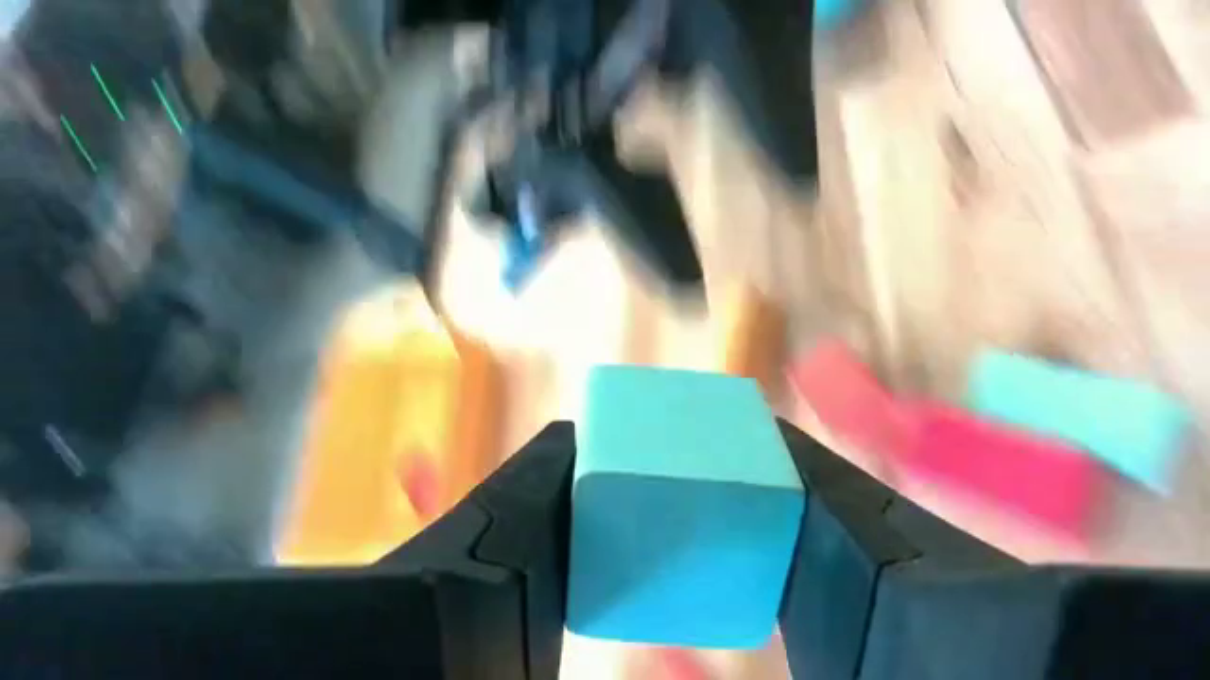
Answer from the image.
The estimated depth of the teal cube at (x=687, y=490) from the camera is 0.08 metres.
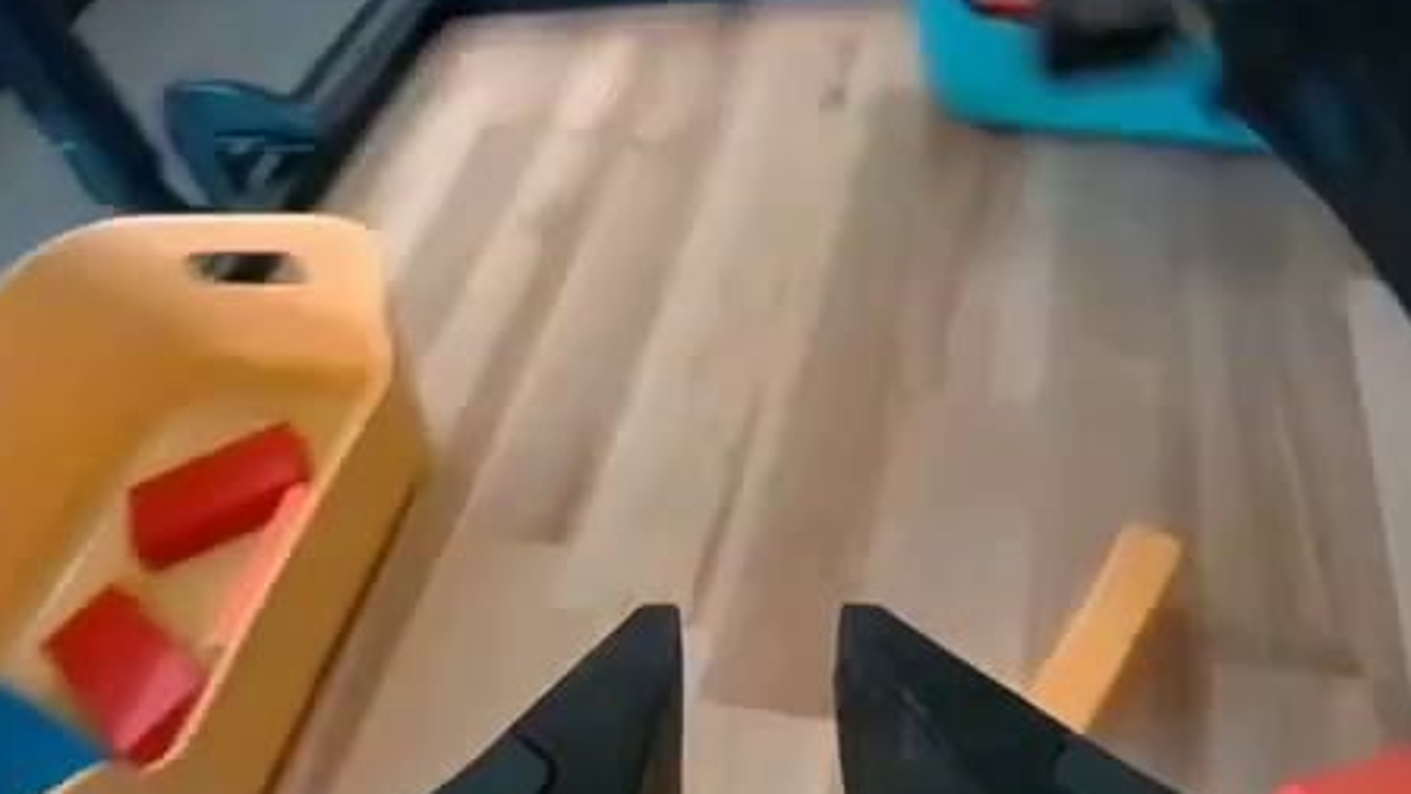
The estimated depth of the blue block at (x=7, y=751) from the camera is 0.29 metres.
